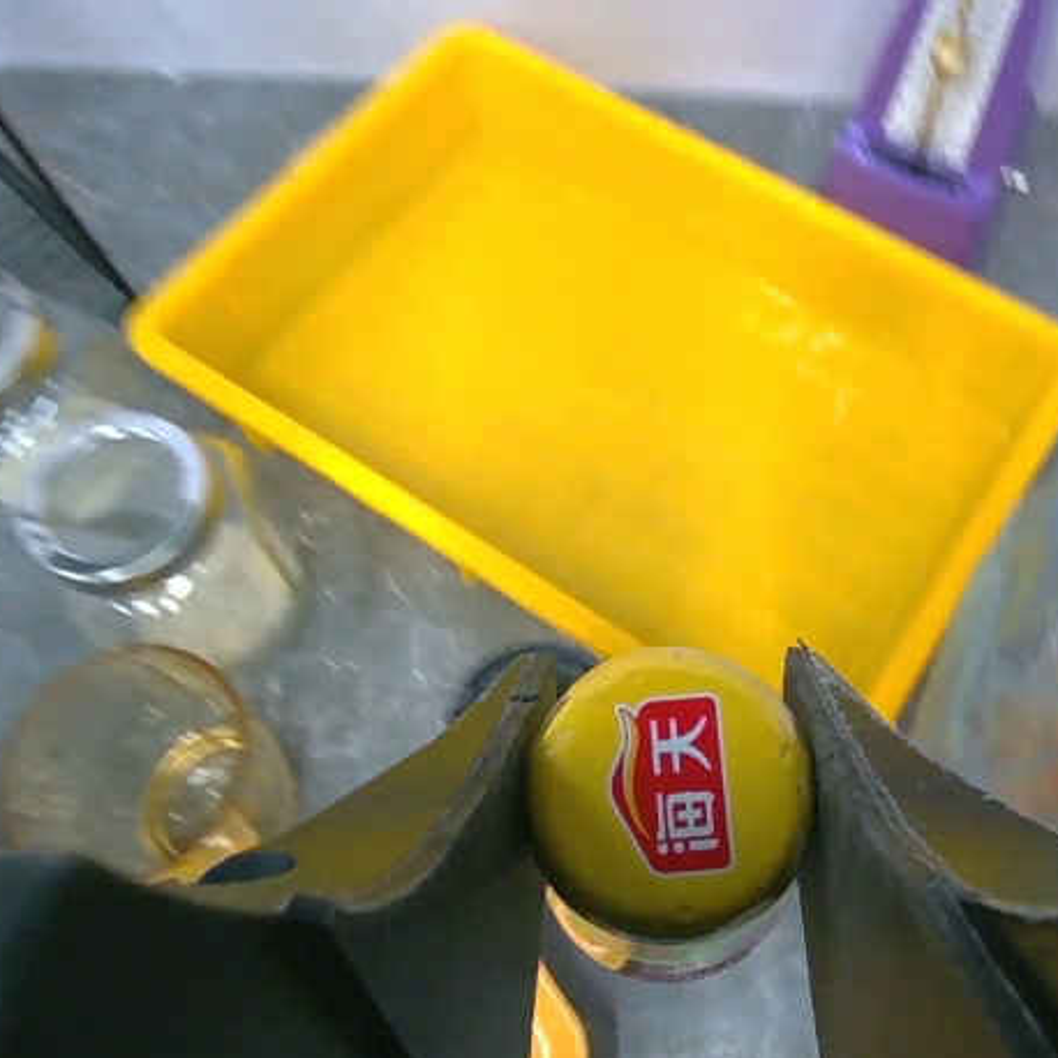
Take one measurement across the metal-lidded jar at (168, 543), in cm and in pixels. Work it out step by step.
Real size: about 10.8 cm
Edge pixels: (25, 494), (300, 589)
Size in the image = sqrt((300 - 25)^2 + (589 - 494)^2) = 291 px
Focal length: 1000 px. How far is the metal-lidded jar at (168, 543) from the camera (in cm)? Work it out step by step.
Depth = focal length * real size / size in the image = 1000 * 10.8 / 291 = 37.1 cm
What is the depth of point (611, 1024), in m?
0.391
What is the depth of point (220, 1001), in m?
0.047
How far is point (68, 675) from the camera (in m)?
0.344
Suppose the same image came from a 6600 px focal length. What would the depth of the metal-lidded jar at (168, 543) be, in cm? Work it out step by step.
Depth = focal length * real size / size in the image = 6600 * 10.8 / 291 = 244.9 cm
